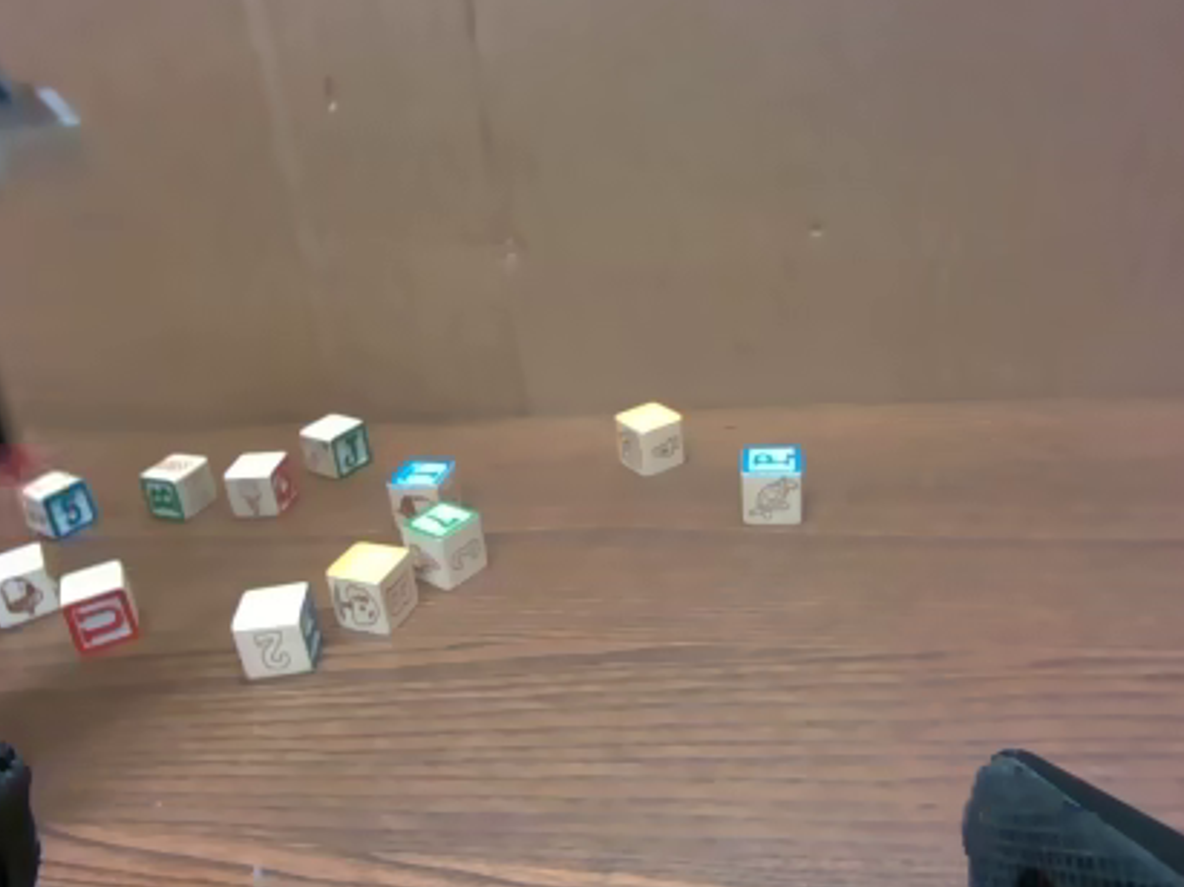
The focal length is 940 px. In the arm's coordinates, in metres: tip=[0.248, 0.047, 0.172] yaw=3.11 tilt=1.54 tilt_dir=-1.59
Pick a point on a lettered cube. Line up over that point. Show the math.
Lettered cube: pixel (770, 465)
Going straight down, the gripper lands: below the picture
Offset right in the picture ≈ 0.102 m
Offset up in the picture ≈ 0.355 m
Picture right, in the arm's axes = (cos(yaw), sin(yaw)) = (cos(3.11), sin(3.11)) = (-1.000, 0.032)
Picture up, in the arm's axes = (-sin(yaw), cos(yaw)) = (-0.032, -1.000)
Move = offset right · picture right + offset up · picture up = 0.102 · (-1.000, 0.032) + 0.355 · (-0.032, -1.000) = (-0.113, -0.352) m
Goal = tip + move = (0.248, 0.047) + (-0.113, -0.352) = (0.135, -0.305) m
Distance to move = √((-0.113)² + (-0.352)²) = 0.370 m
Lined up before the move (within 0.02 m)? 0.370 ≥ 0.02, so no
